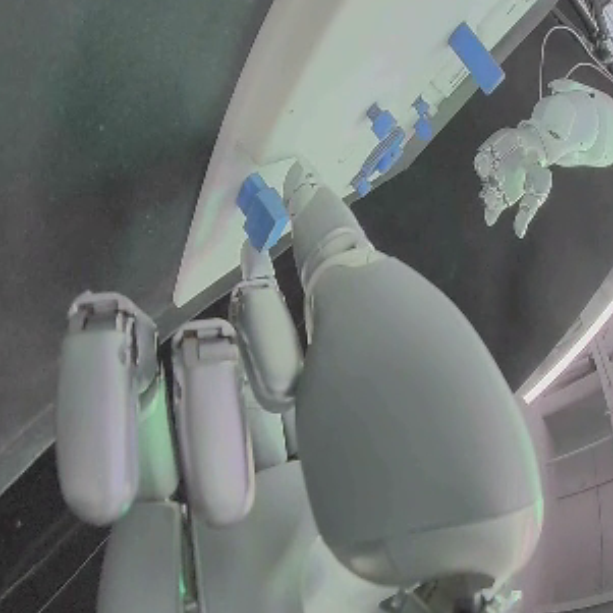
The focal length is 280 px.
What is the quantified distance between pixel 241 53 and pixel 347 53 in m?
0.034

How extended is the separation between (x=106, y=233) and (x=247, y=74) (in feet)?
0.207

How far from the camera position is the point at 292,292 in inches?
34.28

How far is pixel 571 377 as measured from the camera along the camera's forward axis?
2098mm

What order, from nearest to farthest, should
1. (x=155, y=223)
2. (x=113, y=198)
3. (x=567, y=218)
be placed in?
(x=113, y=198), (x=155, y=223), (x=567, y=218)

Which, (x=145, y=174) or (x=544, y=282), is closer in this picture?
(x=145, y=174)

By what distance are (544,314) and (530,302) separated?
113mm

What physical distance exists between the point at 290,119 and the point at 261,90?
1.3 cm

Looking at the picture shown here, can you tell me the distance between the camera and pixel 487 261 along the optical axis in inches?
41.32

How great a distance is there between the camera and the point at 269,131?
0.270ft

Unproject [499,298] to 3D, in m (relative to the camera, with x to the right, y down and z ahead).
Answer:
(0.896, -0.025, 1.078)

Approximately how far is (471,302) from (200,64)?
1312 millimetres

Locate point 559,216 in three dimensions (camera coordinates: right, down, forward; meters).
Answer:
(1.170, -0.330, 0.910)

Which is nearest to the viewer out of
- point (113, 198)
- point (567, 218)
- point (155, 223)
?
point (113, 198)

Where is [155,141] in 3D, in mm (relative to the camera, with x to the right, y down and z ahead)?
(-45, -38, 70)

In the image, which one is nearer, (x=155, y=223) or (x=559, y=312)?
(x=155, y=223)

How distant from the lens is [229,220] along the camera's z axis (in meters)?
0.147

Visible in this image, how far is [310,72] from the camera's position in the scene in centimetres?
7.0

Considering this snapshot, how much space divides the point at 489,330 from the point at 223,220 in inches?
53.33

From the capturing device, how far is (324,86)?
82 mm

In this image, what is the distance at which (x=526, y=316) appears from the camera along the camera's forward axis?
1.067 metres

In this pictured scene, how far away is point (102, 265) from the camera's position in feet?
0.297

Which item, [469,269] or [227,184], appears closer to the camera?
[227,184]
